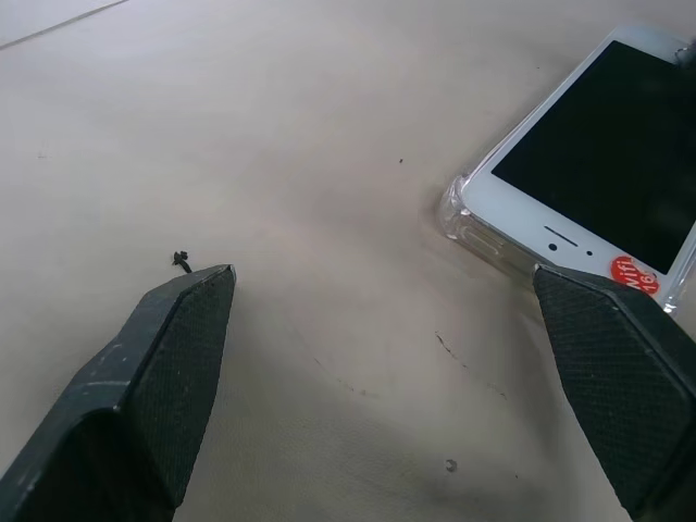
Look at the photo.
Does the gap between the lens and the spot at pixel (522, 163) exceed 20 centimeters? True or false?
false
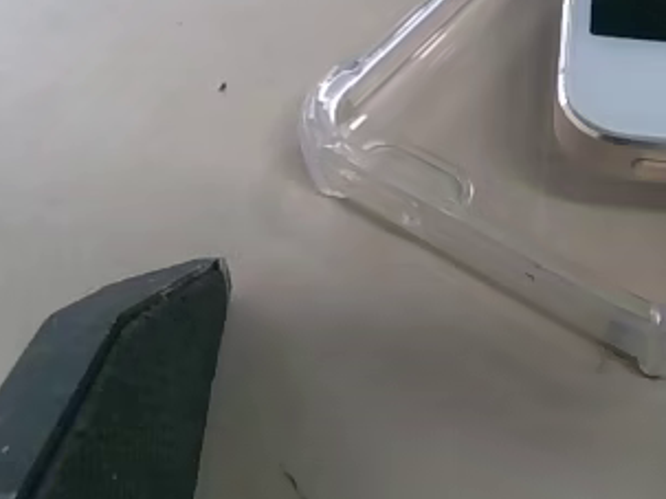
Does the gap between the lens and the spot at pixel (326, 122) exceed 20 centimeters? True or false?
false
